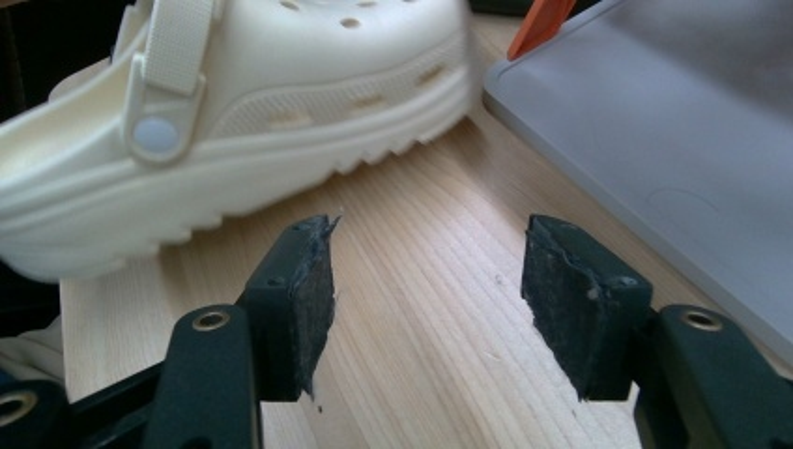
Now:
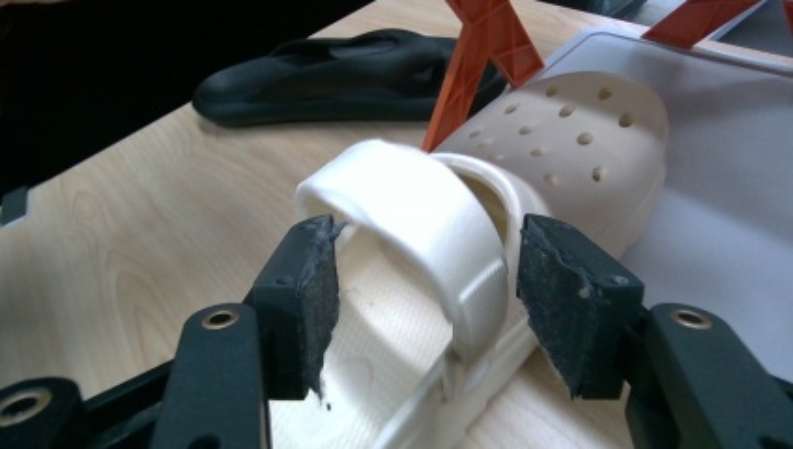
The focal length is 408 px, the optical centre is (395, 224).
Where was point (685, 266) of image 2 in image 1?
[776, 201]
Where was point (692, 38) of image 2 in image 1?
out of view
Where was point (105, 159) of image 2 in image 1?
hidden
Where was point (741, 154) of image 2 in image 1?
out of view
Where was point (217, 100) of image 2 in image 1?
out of view
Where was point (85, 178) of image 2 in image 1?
hidden
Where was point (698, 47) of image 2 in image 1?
out of view
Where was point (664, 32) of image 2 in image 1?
out of view
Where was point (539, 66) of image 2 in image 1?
out of view
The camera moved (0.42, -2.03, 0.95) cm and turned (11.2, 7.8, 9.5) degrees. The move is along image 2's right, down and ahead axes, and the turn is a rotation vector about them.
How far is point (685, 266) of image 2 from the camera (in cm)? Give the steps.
In image 1: (776, 201)
Lens distortion: small
Corrected for the turn = (776, 201) rotated by (-11.2, -7.8, -9.5) degrees = (680, 227)
Parallax in y = 227 - 266 = -39 px
Pixels from centre = 227 - 224 = 3 px
Depth = (focal length * move down - pixels from centre * move ahead) / parallax = (408 * (-2.03) - 3 * 0.95) / (-39) = (-828.24 - 2.85) / (-39) = -831.09 / (-39) = 21.3 cm
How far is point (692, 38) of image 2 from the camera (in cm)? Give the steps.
In image 1: out of view, so can't triangulate
Depth by eye: about 31.8 cm
